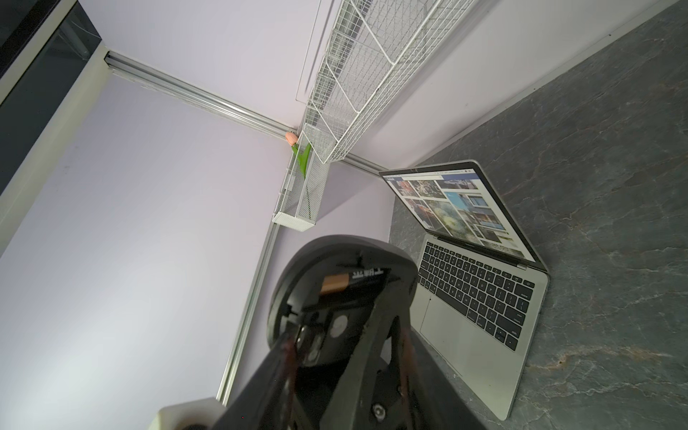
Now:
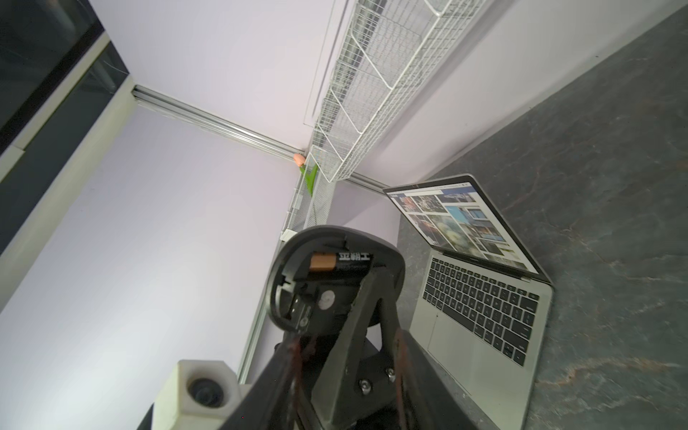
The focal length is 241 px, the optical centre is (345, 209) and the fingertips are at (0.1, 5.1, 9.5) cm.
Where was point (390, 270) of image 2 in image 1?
[405, 283]
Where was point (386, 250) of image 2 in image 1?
[401, 261]
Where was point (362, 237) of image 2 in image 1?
[377, 250]
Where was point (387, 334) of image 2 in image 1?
[397, 347]
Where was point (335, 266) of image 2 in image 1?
[347, 285]
